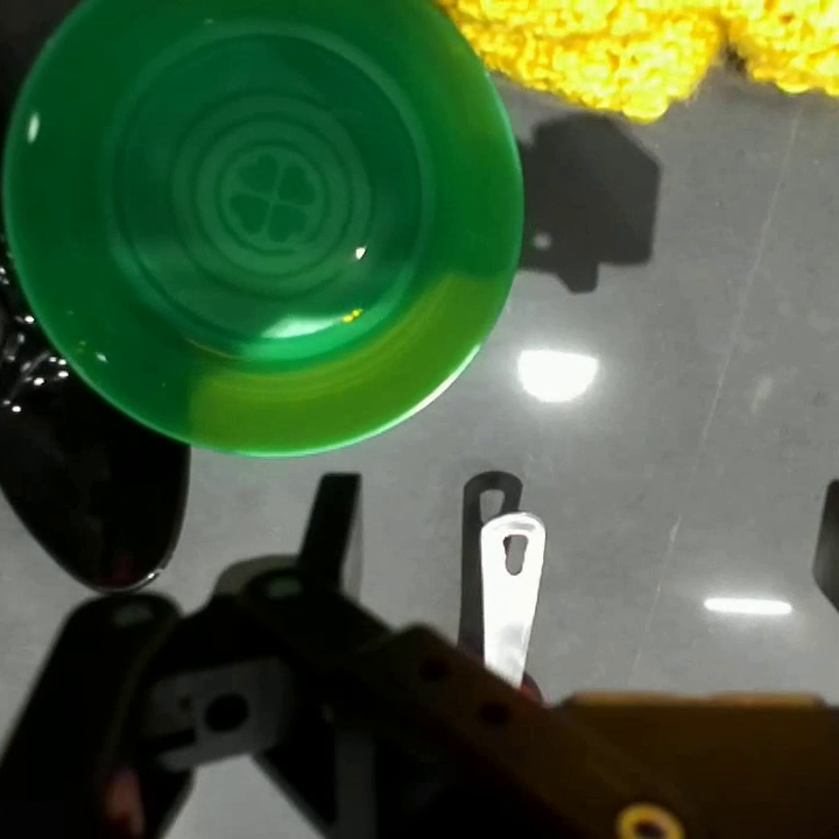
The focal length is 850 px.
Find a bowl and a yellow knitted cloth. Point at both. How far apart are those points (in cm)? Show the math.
Bowl: at (263, 196), depth ≈ 23.6 cm
Yellow knitted cloth: at (620, 54), depth ≈ 22.5 cm
Difference in the image plane ≈ 10.2 cm
Depth difference = 23.6 - 22.5 = 1.1 cm
Straight-line distance = √(difference in the image plane² + depth difference²) = √(10.2² + 1.1²) = 10.3 cm
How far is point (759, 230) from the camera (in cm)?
27.6
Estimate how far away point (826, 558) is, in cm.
15.9
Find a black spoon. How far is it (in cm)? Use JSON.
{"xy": [92, 473], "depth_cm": 23.0}
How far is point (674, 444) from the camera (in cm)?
30.0
